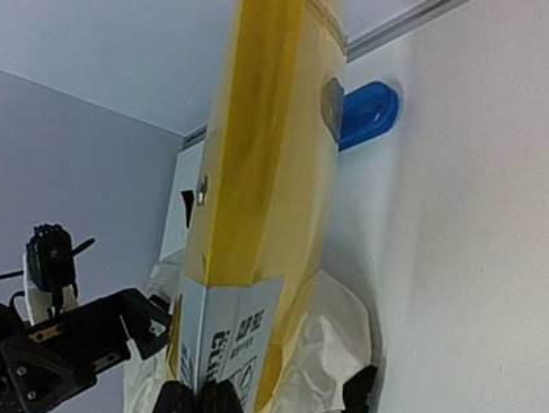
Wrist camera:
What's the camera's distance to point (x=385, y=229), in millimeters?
About 497 mm.

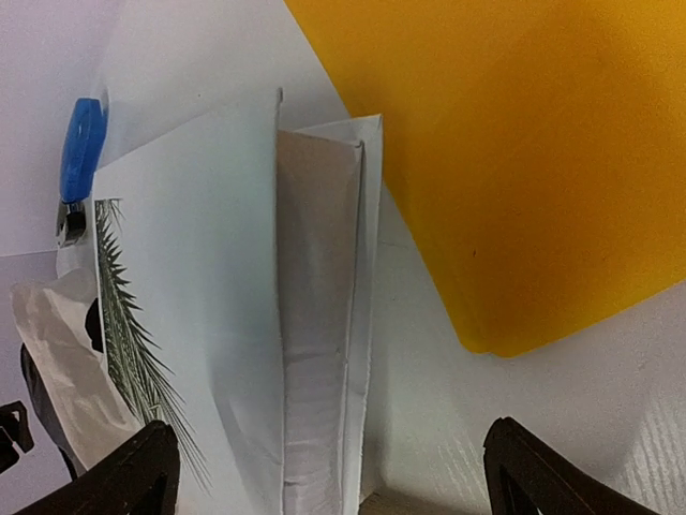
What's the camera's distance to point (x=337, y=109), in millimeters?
About 140 mm.

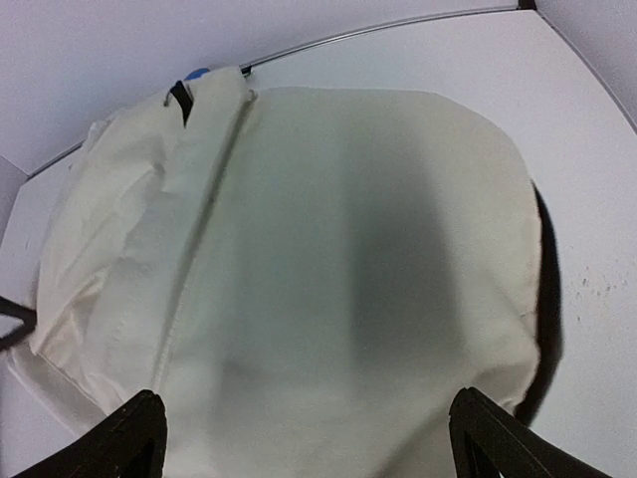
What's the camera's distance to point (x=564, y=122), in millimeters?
About 285 mm.

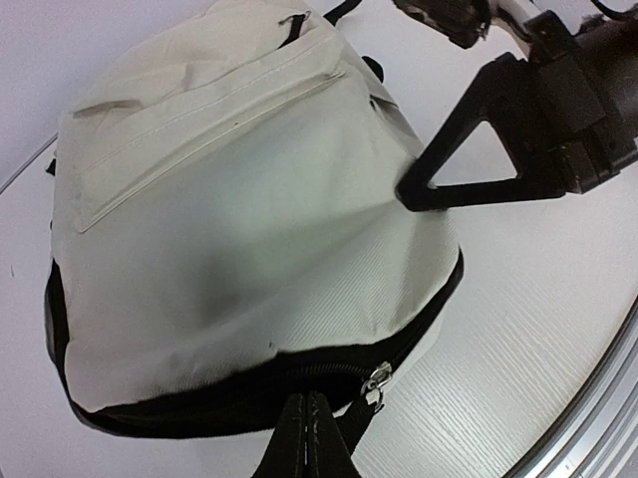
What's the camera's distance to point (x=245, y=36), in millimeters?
About 235 mm.

